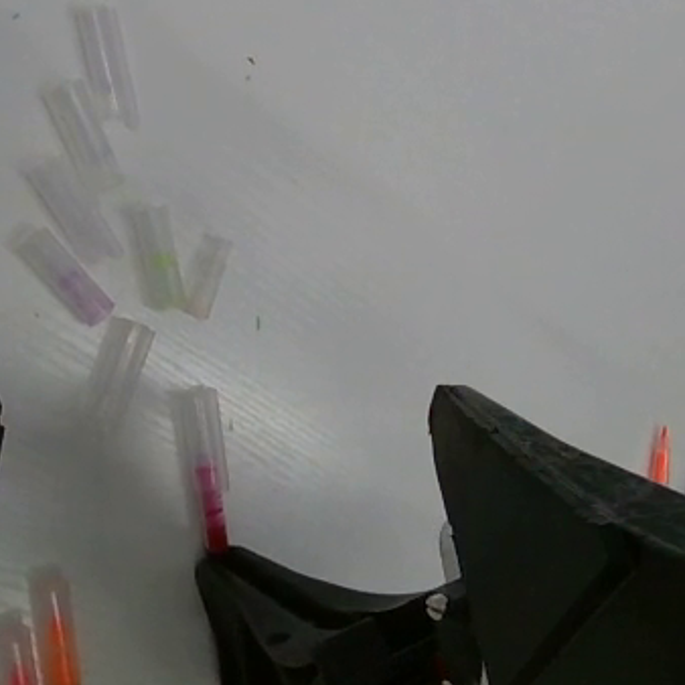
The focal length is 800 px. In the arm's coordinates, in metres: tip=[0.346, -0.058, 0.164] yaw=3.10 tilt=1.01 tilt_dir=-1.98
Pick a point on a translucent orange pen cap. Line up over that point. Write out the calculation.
Translucent orange pen cap: pixel (51, 598)
Where the gripper would land: (20, 369)
Error right in the image: about 0.012 m
Error up in the image: about -0.085 m
Image right, in the arm's axes = (cos(yaw), sin(yaw)) = (cos(3.10), sin(3.10)) = (-0.999, 0.042)
Image up, in the arm's axes = (-sin(yaw), cos(yaw)) = (-0.042, -0.999)
Move = error right * image right + error up * image up = 0.012 * (-0.999, 0.042) + (-0.085) * (-0.042, -0.999) = (-0.008, 0.085) m
Goal = tip + move = (0.346, -0.058) + (-0.008, 0.085) = (0.338, 0.027) m
Distance to move = sqrt((-0.008)^2 + 0.085^2) = 0.085 m
Lined up before moving (within 0.02 m)? 0.085 >= 0.02, so no
